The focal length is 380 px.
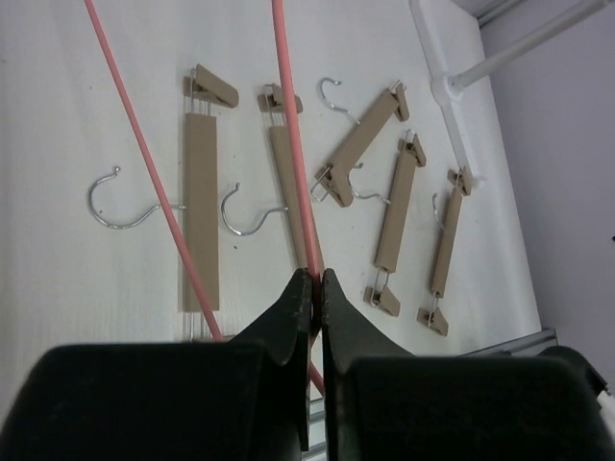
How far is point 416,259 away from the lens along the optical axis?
53.5 centimetres

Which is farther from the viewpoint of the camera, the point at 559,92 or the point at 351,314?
the point at 559,92

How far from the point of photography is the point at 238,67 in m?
0.42

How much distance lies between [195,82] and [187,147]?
72mm

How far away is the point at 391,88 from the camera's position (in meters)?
0.57

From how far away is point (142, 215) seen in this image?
0.32 meters

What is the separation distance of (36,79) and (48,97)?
1.6cm

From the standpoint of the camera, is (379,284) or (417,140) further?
(417,140)

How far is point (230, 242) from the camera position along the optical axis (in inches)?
14.42

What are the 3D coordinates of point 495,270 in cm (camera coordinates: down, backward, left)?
(7.0, -66.7, -32.7)

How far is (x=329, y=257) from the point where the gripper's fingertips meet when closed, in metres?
0.29

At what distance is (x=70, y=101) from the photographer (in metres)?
0.31

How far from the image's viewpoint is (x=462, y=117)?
674mm

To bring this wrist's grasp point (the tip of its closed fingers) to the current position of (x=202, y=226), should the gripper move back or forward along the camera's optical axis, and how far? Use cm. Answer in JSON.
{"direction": "forward", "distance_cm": 19.0}

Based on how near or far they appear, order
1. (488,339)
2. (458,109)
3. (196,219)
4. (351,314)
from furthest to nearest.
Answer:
(458,109), (488,339), (196,219), (351,314)

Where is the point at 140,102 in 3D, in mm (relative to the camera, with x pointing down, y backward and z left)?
(-118, -342, 158)

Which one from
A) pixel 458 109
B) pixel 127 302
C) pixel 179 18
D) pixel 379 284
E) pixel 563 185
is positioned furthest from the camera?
pixel 563 185

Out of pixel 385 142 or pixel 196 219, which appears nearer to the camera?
pixel 196 219

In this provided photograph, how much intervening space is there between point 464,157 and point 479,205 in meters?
0.09

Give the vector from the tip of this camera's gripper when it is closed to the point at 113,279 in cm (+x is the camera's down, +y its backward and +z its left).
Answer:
(2.0, -14.9, 16.0)

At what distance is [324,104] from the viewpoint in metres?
0.49

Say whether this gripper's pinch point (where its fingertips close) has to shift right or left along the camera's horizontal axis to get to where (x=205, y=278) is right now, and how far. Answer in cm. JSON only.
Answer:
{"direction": "left", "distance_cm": 9.5}

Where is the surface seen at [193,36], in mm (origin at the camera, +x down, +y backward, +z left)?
(-204, -390, 124)

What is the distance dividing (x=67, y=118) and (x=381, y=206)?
0.36 m

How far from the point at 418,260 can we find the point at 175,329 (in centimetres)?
35.0

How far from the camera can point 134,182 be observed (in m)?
0.32

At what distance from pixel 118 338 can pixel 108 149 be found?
0.516 ft
